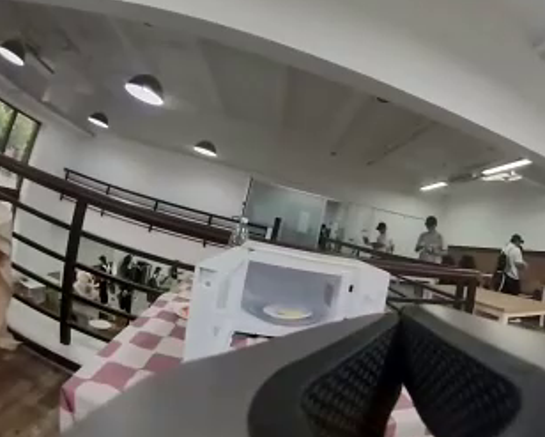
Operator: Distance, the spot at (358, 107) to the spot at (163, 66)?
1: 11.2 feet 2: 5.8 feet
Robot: 1
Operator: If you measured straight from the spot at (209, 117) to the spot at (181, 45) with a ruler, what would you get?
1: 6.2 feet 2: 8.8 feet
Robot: 1
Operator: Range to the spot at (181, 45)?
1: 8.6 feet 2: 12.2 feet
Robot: 2
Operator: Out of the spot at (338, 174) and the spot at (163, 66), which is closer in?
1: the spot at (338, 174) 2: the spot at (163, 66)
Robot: 2
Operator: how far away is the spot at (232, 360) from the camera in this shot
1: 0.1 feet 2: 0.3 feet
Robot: 2
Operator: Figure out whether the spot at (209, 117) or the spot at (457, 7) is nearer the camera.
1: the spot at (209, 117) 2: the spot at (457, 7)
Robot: 2
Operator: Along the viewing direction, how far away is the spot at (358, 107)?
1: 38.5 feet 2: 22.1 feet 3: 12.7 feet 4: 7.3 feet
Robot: 3
